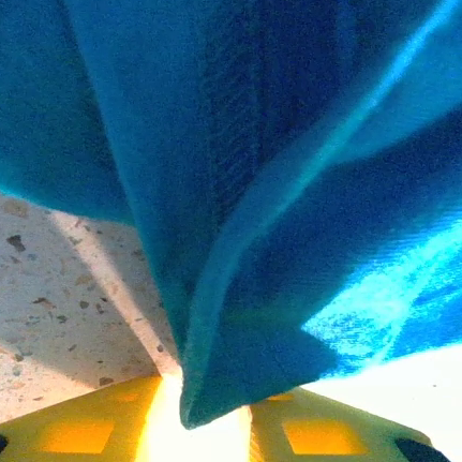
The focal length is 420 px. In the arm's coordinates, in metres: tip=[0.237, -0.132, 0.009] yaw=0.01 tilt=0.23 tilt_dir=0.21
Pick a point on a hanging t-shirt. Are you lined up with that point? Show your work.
Hanging t-shirt: pixel (280, 145)
Spot straight below the gripper: (198, 390)
Error right in the picture ≈ 0.013 m
Error up in the picture ≈ 0.056 m
Picture right, in the arm's axes = (cos(yaw), sin(yaw)) = (cos(0.01), sin(0.01)) = (1.000, 0.010)
Picture up, in the arm's axes = (-sin(yaw), cos(yaw)) = (-0.010, 1.000)
Move = error right · picture right + error up · picture up = 0.013 · (1.000, 0.010) + 0.056 · (-0.010, 1.000) = (0.012, 0.056) m
New position = tip + move = (0.237, -0.132) + (0.012, 0.056) = (0.249, -0.076) m
Length of the move = √(0.012² + 0.056²) = 0.057 m
Lined up (within 0.02 m)? 0.057 ≥ 0.02, so no
